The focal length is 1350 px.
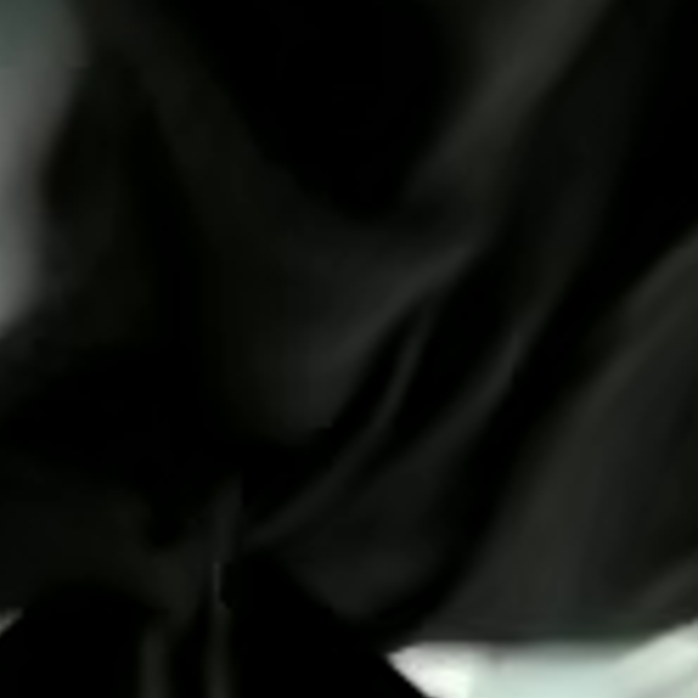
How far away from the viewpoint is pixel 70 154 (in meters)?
0.146

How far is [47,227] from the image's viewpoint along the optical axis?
0.149 m

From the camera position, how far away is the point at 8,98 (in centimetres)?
13.7

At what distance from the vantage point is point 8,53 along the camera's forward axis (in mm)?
135

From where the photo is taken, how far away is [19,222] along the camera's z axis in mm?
146

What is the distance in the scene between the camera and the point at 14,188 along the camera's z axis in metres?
0.143

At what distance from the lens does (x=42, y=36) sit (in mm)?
137
